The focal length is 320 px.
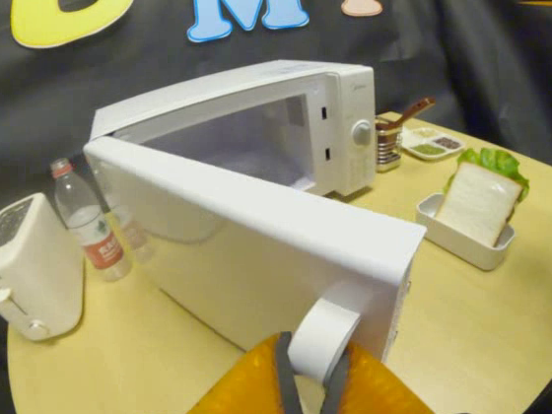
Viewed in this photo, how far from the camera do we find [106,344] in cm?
37.3

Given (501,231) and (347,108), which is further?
(347,108)

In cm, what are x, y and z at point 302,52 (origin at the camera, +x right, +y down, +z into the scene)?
(6.3, -49.4, 79.1)

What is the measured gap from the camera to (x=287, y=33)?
0.75 metres

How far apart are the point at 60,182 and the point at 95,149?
0.21m

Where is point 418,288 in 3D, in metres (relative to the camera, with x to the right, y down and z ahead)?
(0.198, 0.132, 0.398)

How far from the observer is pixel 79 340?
37.6 centimetres

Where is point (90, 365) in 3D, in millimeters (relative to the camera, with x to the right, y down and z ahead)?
(-272, 252, 337)

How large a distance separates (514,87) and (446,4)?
42.4 cm

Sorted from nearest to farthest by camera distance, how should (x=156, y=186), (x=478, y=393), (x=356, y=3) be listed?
(x=156, y=186) → (x=478, y=393) → (x=356, y=3)

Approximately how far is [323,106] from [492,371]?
49.9 centimetres

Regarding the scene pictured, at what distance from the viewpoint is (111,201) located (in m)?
0.30

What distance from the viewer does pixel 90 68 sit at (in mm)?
542

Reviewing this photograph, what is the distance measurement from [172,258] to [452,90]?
1215 mm

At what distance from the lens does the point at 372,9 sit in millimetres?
809

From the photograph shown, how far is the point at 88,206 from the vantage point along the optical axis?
1.446 feet

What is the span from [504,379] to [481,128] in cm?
108.3

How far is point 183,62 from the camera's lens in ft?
2.17

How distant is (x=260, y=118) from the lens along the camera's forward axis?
1.879 feet

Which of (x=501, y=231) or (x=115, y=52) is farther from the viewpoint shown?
(x=115, y=52)

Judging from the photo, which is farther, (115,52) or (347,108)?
(115,52)

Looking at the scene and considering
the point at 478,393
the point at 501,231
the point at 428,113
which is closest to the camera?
the point at 478,393

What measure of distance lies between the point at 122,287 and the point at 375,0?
1.14 m
